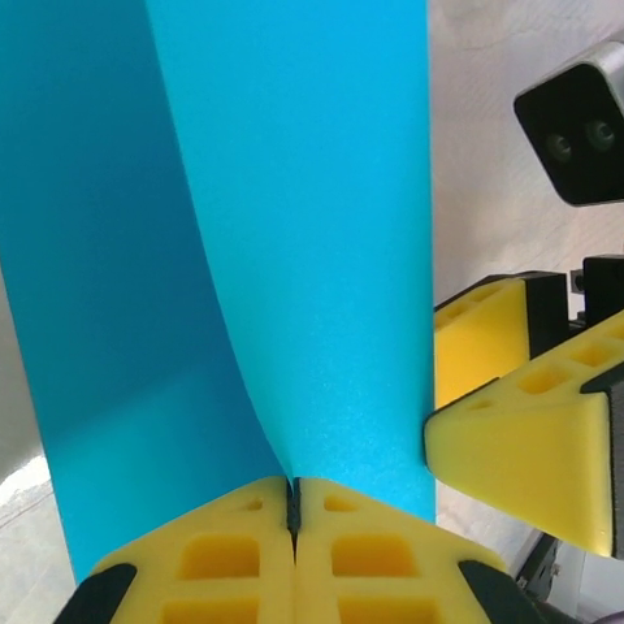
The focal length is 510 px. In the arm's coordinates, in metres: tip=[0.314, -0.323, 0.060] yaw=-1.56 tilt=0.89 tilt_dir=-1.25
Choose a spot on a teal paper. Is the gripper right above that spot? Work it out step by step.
Teal paper: pixel (299, 98)
Spot straight below the gripper: (217, 469)
Offset right in the image ≈ 0.015 m
Offset up in the image ≈ 0.073 m
Image right, in the arm's axes = (cos(yaw), sin(yaw)) = (cos(-1.56), sin(-1.56)) = (0.011, -1.000)
Image up, in the arm's axes = (-sin(yaw), cos(yaw)) = (1.000, 0.011)
Move = offset right · image right + offset up · image up = 0.015 · (0.011, -1.000) + 0.073 · (1.000, 0.011) = (0.073, -0.014) m
New position = tip + move = (0.314, -0.323) + (0.073, -0.014) = (0.387, -0.337) m
Distance to move = √(0.073² + (-0.014)²) = 0.074 m
Lined up (within 0.02 m)? 0.074 ≥ 0.02, so no
